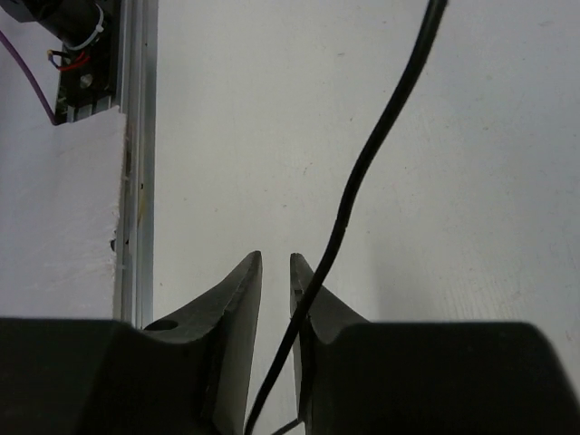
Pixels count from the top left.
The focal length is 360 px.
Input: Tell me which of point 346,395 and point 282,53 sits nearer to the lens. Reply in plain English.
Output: Of point 346,395 and point 282,53, the one in front from the camera's view is point 346,395.
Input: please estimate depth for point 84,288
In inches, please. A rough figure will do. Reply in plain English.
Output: From the viewpoint of this photo, point 84,288 is 14 inches away.
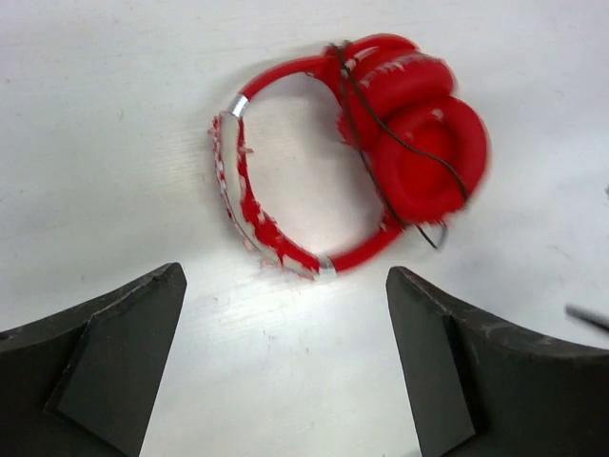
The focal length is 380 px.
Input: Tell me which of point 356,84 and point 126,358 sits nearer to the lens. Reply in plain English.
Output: Of point 356,84 and point 126,358, the one in front from the camera's view is point 126,358.
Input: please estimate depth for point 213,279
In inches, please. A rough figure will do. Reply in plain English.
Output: From the viewpoint of this photo, point 213,279 is 12 inches away.
